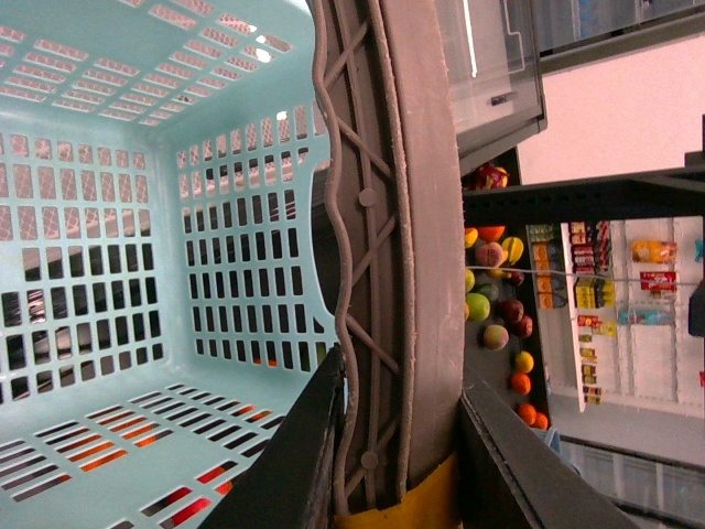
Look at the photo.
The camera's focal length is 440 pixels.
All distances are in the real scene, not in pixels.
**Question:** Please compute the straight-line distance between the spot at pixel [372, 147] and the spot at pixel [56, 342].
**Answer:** About 30.5 cm

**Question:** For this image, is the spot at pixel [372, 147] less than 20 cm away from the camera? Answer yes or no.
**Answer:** Yes

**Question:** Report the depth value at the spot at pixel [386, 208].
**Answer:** About 7.9 cm

